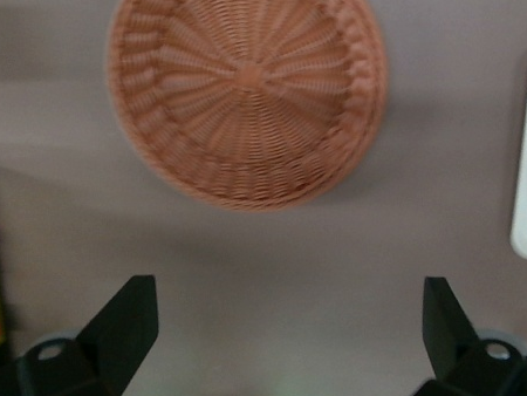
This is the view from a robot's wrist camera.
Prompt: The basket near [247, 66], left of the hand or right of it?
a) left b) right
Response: a)

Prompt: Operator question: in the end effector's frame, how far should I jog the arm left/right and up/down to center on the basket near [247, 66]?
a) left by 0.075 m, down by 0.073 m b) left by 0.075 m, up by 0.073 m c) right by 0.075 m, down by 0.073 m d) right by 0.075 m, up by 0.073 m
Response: b)

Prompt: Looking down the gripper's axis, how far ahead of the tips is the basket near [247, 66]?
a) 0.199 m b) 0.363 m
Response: b)

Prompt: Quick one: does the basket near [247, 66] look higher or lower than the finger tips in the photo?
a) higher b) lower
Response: a)

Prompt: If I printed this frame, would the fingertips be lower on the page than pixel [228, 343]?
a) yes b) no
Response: b)

